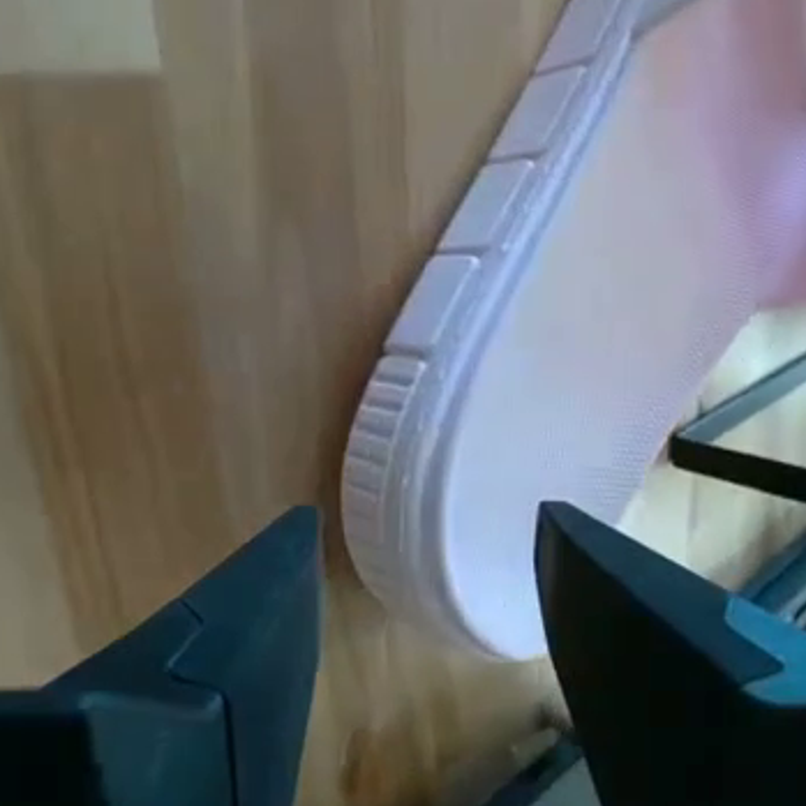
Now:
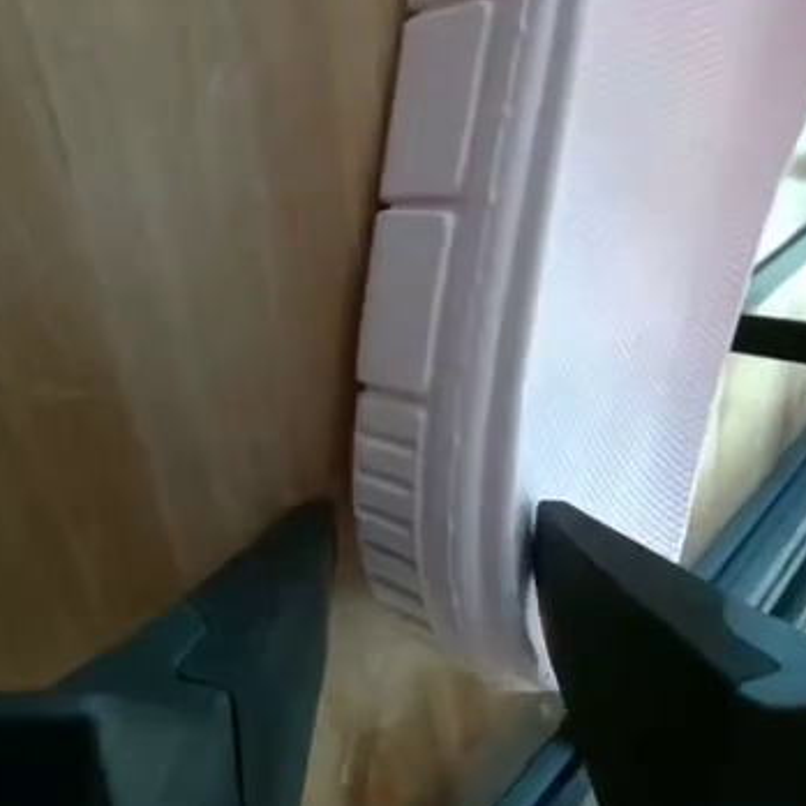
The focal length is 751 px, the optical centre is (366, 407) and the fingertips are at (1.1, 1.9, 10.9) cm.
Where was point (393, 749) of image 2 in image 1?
[381, 750]
